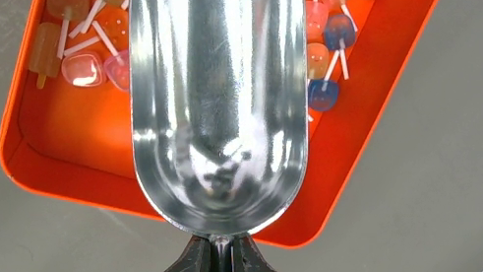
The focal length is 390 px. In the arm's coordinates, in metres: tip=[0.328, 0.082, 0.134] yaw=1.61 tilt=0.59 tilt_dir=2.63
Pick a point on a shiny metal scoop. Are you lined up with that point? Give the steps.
Shiny metal scoop: pixel (218, 10)
Spot straight below the gripper: (167, 152)
Error right in the image ≈ 0.000 m
Error up in the image ≈ 0.080 m
Image right, in the arm's axes = (cos(yaw), sin(yaw)) = (cos(1.61), sin(1.61)) = (-0.039, 0.999)
Image up, in the arm's axes = (-sin(yaw), cos(yaw)) = (-0.999, -0.039)
Move = error right × image right + error up × image up = 0.000 × (-0.039, 0.999) + 0.080 × (-0.999, -0.039) = (-0.080, -0.003) m
New position = tip + move = (0.328, 0.082) + (-0.080, -0.003) = (0.248, 0.079) m
Length of the move = √((-0.080)² + (-0.003)²) = 0.080 m
Lined up (within 0.02 m)? 0.080 ≥ 0.02, so no
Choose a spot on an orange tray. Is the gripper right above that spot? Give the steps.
Orange tray: pixel (65, 140)
Spot straight below the gripper: (167, 152)
Error right in the image ≈ -0.061 m
Error up in the image ≈ 0.013 m
Image right, in the arm's axes = (cos(yaw), sin(yaw)) = (cos(1.61), sin(1.61)) = (-0.039, 0.999)
Image up, in the arm's axes = (-sin(yaw), cos(yaw)) = (-0.999, -0.039)
Move = error right × image right + error up × image up = -0.061 × (-0.039, 0.999) + 0.013 × (-0.999, -0.039) = (-0.011, -0.061) m
New position = tip + move = (0.328, 0.082) + (-0.011, -0.061) = (0.317, 0.021) m
Length of the move = √((-0.011)² + (-0.061)²) = 0.062 m
Lined up (within 0.02 m)? 0.062 ≥ 0.02, so no
